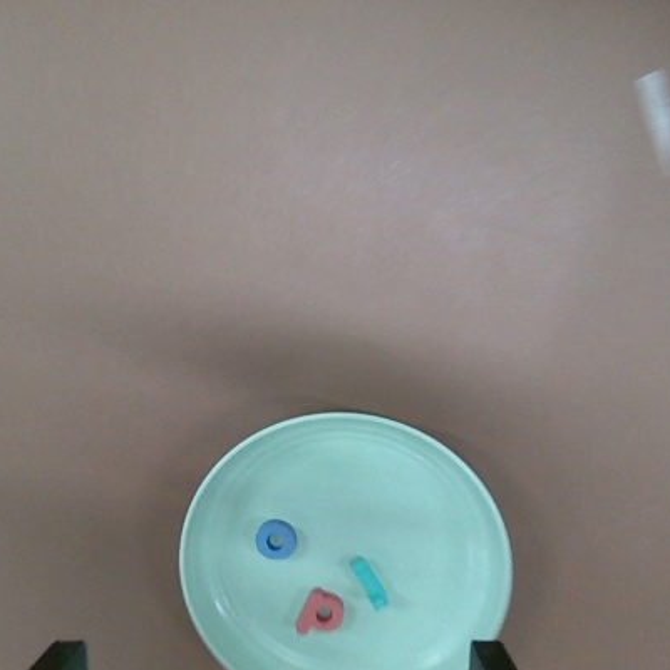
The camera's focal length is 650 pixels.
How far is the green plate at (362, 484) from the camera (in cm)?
39.1
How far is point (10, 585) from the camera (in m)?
0.442
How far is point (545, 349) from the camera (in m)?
0.378
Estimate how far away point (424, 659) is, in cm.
41.0
